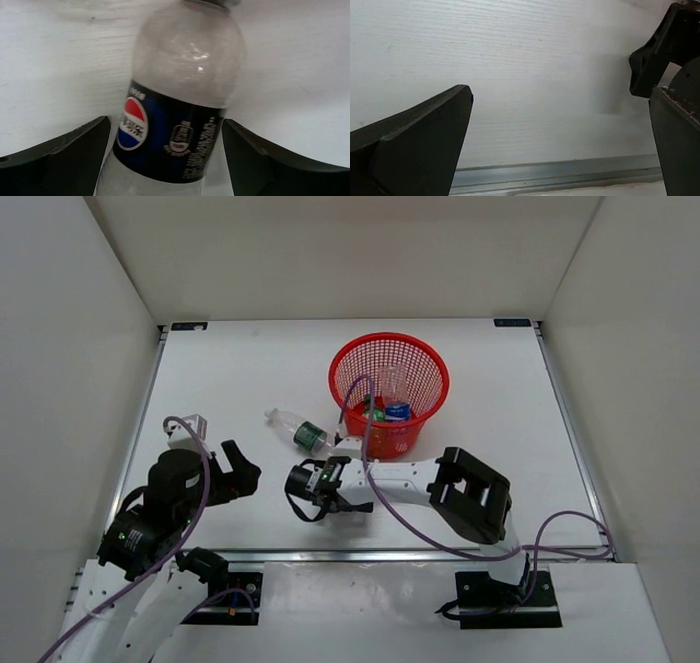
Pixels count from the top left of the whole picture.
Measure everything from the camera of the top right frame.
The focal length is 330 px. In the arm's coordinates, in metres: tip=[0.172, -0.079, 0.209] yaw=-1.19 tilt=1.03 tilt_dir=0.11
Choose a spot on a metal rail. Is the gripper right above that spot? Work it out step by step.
Metal rail: pixel (552, 174)
Going straight down, the gripper lands at: (487, 88)
Offset right in the image ≈ 0.071 m
Offset up in the image ≈ -0.093 m
Image right, in the arm's axes = (cos(yaw), sin(yaw)) = (cos(-1.19), sin(-1.19)) = (0.372, -0.928)
Image up, in the arm's axes = (-sin(yaw), cos(yaw)) = (0.928, 0.372)
Move = offset right * image right + offset up * image up = 0.071 * (0.372, -0.928) + (-0.093) * (0.928, 0.372) = (-0.060, -0.100) m
Goal = tip + move = (0.172, -0.079) + (-0.060, -0.100) = (0.112, -0.179) m
Distance to move = sqrt((-0.060)^2 + (-0.100)^2) = 0.117 m
Lined up (within 0.02 m)? 0.117 >= 0.02, so no
